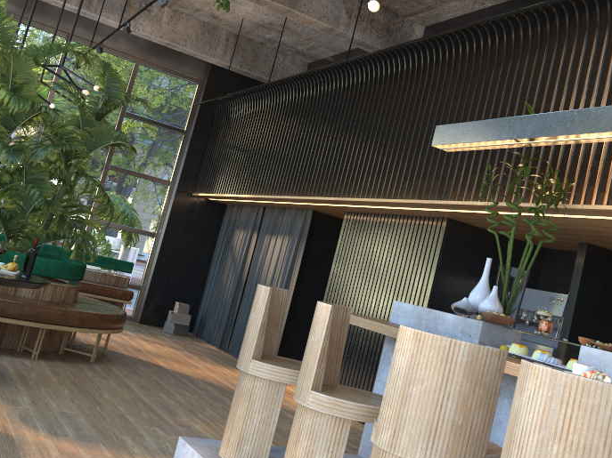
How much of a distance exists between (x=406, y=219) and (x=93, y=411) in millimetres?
3357

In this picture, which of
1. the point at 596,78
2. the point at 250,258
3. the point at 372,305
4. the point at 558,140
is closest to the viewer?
the point at 558,140

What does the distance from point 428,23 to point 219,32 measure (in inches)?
149

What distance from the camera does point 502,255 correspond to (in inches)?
289

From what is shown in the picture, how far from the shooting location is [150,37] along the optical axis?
11.5 metres

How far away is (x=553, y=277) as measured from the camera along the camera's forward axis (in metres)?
7.35

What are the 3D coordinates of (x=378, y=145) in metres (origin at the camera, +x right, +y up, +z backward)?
(0.68, 0.80, -7.49)

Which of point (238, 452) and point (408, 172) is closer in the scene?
point (238, 452)

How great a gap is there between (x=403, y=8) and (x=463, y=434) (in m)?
6.82

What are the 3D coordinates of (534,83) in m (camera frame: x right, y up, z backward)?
(1.65, 1.07, -5.58)

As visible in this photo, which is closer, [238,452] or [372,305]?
[238,452]

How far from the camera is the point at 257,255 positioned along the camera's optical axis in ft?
35.6

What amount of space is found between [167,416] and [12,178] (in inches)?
131

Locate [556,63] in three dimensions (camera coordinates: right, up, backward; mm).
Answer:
(1767, 1181, -5406)

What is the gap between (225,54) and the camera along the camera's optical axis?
38.9 feet

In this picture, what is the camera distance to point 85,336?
9498 millimetres

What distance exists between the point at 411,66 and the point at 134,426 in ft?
12.8

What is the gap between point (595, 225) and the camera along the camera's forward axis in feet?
17.4

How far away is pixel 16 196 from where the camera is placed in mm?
8033

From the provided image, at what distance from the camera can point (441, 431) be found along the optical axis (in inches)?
117

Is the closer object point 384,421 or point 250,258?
point 384,421

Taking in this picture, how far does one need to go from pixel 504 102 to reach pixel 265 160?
474 centimetres

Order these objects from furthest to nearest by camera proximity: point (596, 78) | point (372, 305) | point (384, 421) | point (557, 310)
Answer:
point (372, 305) → point (557, 310) → point (596, 78) → point (384, 421)
